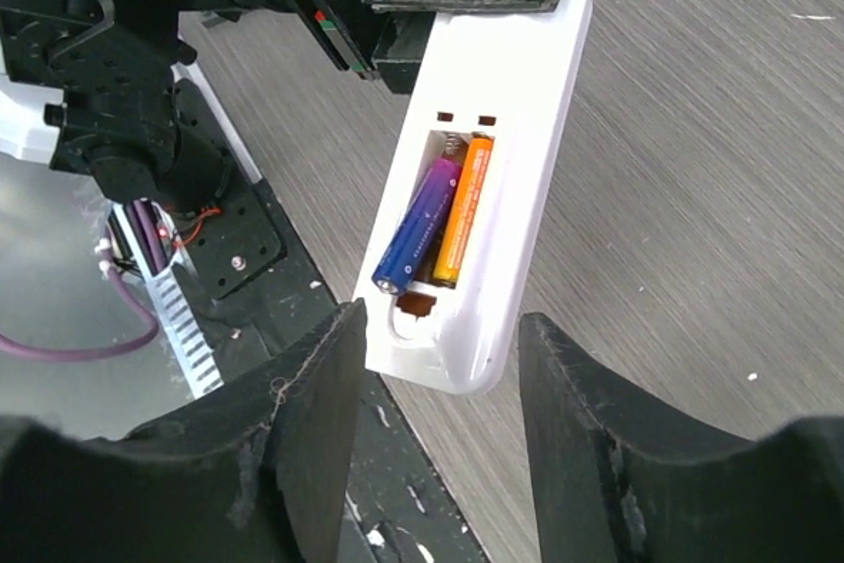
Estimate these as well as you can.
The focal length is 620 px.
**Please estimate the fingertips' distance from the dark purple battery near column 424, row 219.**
Estimated at 3.8 cm.

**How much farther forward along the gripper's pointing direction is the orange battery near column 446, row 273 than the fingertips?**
Estimated 2.3 cm.

